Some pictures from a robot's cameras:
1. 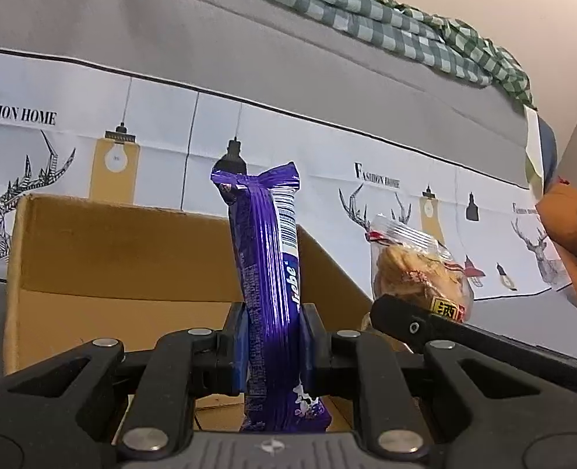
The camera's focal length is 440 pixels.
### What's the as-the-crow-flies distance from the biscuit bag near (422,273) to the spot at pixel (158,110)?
45.4cm

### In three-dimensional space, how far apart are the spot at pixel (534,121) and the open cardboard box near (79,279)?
138.6cm

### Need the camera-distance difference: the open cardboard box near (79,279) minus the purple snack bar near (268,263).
22.2cm

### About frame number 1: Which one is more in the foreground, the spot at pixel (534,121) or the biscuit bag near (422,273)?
the biscuit bag near (422,273)

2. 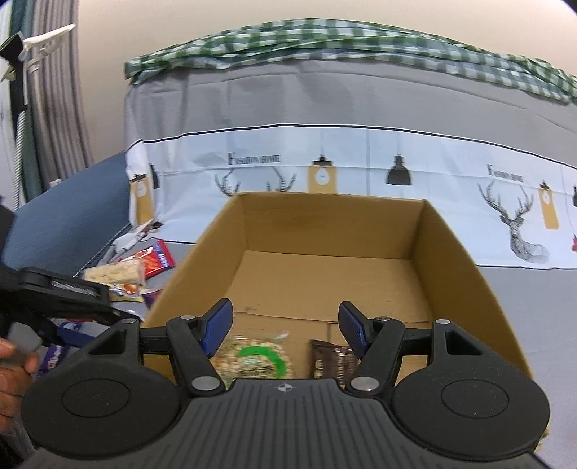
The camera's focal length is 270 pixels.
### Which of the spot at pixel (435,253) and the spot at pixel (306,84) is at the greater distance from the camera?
the spot at pixel (306,84)

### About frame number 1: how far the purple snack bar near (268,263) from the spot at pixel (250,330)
2.4cm

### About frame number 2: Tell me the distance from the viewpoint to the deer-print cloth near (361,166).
54.9cm

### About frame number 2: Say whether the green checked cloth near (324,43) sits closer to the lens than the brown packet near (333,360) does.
no

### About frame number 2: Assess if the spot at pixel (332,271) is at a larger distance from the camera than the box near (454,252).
yes

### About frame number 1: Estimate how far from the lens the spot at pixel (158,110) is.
55.0cm

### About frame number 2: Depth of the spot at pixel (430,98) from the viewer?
49.4cm

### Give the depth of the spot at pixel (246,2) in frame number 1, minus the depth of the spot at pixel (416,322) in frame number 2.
28.1cm

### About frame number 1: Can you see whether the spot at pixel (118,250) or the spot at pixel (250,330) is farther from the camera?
the spot at pixel (118,250)

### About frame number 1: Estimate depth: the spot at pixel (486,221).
99.7cm

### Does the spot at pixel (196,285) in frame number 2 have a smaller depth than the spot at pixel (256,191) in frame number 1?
no

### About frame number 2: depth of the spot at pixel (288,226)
40.4cm

